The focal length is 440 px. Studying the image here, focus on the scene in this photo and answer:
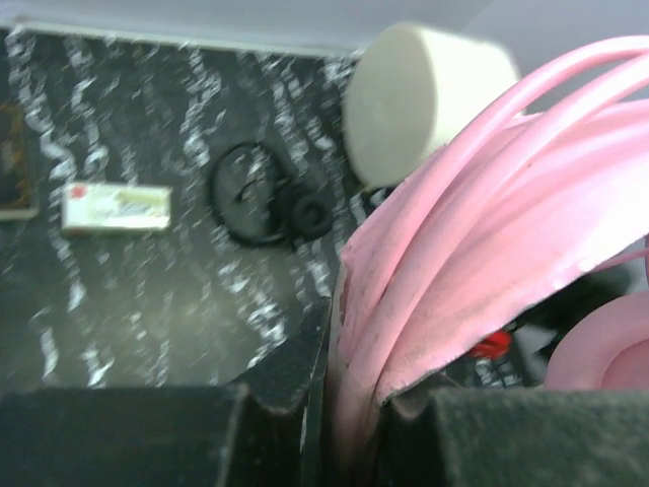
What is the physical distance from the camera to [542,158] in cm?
7.9

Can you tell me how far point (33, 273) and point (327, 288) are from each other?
37.5cm

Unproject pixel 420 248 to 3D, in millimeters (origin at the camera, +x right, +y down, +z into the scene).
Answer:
(18, 1, 80)

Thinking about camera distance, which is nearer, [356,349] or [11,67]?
[356,349]

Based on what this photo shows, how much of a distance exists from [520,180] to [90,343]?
0.553m

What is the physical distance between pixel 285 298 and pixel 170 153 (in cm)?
26.1

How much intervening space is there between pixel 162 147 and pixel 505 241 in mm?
624

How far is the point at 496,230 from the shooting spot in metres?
0.077

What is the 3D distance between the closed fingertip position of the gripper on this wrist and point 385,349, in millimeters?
71

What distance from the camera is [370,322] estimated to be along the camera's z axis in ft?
0.270

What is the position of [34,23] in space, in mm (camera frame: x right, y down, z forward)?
(-376, -286, 597)

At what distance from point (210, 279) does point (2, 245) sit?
0.757ft

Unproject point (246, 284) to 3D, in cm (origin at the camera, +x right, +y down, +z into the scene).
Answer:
(-10.8, 5.8, 62.9)

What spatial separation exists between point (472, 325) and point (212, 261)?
57.0 centimetres

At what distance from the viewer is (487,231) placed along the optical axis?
7.8cm

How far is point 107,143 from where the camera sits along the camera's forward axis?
0.596m

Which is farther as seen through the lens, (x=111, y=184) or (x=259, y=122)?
(x=259, y=122)

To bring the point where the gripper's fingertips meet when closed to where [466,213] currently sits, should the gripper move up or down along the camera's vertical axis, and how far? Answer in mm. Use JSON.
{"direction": "up", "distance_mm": 24}

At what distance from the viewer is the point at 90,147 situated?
584mm

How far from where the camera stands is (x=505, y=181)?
0.253ft

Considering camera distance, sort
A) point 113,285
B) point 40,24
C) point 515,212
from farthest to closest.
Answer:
point 40,24 > point 113,285 > point 515,212

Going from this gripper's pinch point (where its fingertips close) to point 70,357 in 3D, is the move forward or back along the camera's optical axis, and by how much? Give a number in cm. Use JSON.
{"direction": "forward", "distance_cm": 36.1}

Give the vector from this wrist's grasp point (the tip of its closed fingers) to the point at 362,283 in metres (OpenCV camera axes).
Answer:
(-0.001, -0.011, -0.060)

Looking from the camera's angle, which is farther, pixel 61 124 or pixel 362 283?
pixel 61 124

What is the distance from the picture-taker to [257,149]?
0.697 metres

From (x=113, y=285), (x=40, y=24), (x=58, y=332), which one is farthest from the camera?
(x=40, y=24)

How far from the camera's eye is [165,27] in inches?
26.52
